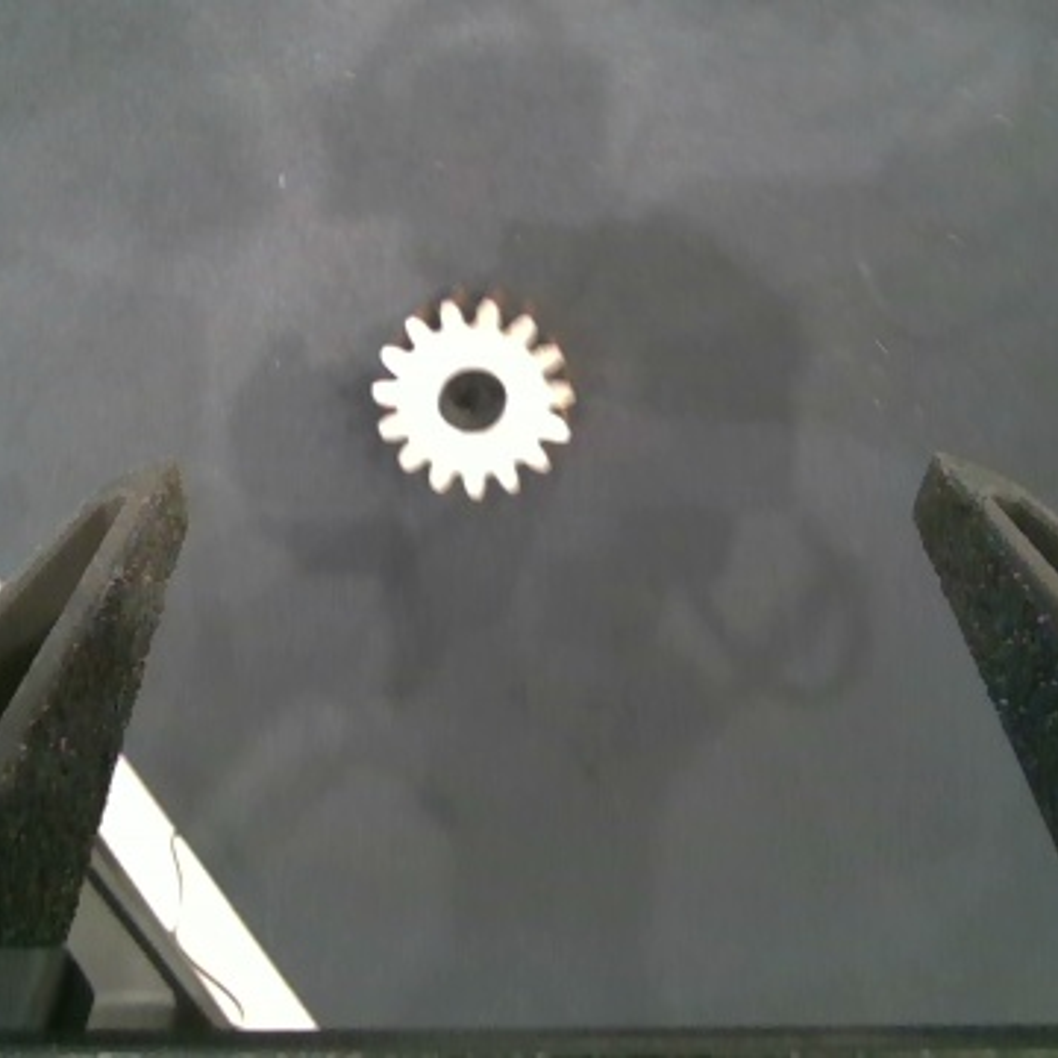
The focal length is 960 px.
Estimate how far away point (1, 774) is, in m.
0.077
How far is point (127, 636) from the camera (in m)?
0.106
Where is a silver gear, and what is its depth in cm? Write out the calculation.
Location: (471, 348)
Endpoints: (416, 317), (521, 466)
Size in the image = sqrt((521 - 416)**2 + (466 - 317)**2) = 182 px
Real size ~ 3.9 cm
Distance from the camera = focal length * real size / size in the image = 960 * 3.9 / 182 = 20.6 cm
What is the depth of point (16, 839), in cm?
7.9
